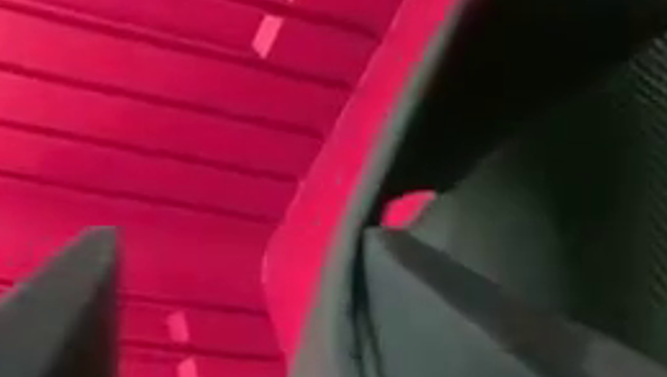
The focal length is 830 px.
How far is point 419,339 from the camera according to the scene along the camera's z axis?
0.09 m

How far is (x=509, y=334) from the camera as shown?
0.255 feet

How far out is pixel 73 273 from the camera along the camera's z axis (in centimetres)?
8.4

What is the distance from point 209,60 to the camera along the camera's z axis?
0.28 metres

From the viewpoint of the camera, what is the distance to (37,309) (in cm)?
7.4

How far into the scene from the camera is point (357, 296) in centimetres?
10.7
